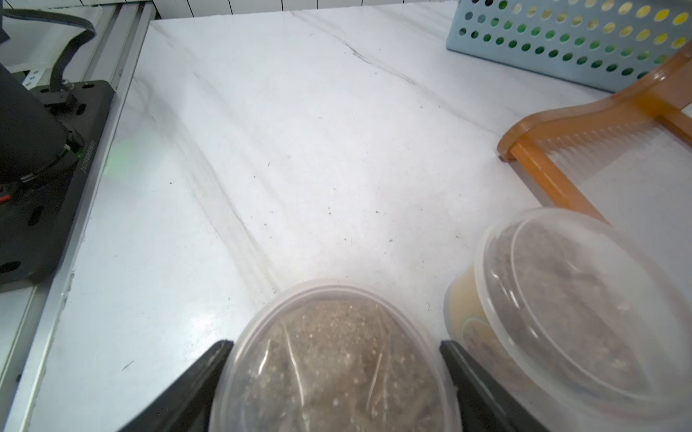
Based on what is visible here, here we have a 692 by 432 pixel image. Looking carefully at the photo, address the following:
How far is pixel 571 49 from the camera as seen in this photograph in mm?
277

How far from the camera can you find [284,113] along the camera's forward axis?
0.814 feet

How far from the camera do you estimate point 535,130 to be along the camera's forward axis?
0.647 feet

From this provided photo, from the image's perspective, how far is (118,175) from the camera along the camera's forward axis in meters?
0.197

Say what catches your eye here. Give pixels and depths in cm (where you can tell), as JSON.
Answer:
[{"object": "clear cup", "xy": [333, 373]}, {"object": "table", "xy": [298, 149], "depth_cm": 22.2}]

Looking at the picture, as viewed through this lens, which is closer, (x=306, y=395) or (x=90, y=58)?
(x=306, y=395)

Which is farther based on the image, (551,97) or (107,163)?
(551,97)

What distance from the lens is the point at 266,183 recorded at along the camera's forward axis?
0.655 ft

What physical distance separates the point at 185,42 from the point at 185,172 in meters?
0.220

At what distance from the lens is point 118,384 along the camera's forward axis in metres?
0.127

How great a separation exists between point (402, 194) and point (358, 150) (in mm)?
59

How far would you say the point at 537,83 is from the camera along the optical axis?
296 millimetres

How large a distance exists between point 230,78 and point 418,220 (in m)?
0.253

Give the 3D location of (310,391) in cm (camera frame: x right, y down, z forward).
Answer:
(-0.9, 5.4, 7.9)

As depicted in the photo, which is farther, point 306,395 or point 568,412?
point 568,412

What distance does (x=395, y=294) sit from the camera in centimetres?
15.7

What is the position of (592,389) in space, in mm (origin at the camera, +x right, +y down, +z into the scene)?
(88, 55, 83)

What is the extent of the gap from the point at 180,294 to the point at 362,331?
0.124m
